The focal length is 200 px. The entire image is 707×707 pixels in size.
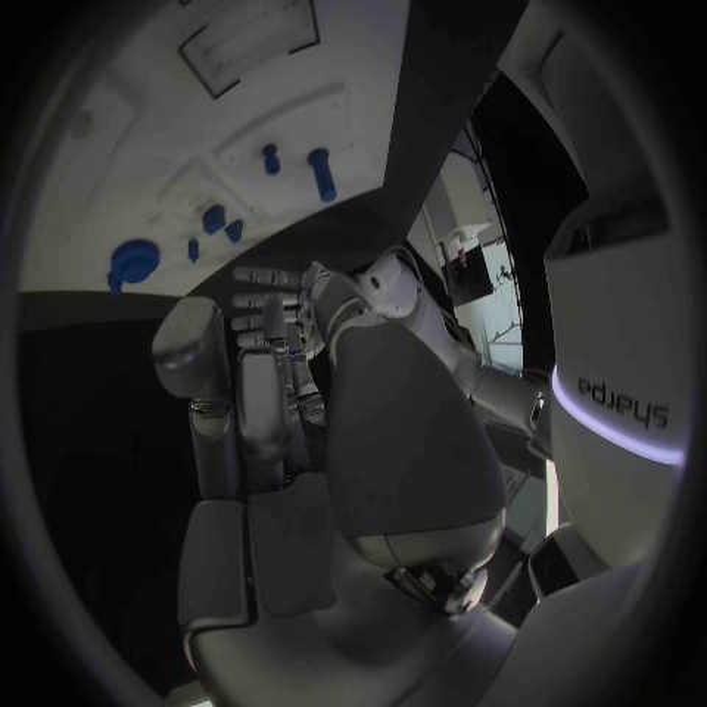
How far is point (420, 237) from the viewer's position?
4.902 ft

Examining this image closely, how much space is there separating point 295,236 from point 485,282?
166.6cm

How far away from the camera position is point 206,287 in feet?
1.047

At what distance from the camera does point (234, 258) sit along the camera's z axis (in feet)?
0.926

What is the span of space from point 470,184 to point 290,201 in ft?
6.319

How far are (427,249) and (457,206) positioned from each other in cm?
38.6

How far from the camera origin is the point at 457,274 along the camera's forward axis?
5.322 feet

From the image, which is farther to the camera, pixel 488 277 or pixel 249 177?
pixel 488 277

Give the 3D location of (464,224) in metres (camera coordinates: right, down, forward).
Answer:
(0.932, -0.822, 1.307)

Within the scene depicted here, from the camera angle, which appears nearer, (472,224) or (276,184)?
(276,184)

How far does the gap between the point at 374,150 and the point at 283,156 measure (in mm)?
106

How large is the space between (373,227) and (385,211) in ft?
0.194

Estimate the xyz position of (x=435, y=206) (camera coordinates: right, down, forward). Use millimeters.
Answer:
(725, -974, 1397)

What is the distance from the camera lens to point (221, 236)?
8.30 inches

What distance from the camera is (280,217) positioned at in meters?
0.240

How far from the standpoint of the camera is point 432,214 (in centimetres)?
144.3

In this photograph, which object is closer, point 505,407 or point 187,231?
point 187,231

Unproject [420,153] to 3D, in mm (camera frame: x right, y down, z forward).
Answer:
(97, -214, 205)

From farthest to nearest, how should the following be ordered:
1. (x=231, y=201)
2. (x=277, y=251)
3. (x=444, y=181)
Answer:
(x=444, y=181), (x=277, y=251), (x=231, y=201)

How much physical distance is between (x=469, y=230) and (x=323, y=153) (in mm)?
1786

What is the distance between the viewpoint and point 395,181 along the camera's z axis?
0.258 m

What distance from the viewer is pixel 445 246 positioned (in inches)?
61.51

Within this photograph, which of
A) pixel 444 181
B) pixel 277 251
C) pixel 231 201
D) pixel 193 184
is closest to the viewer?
pixel 193 184
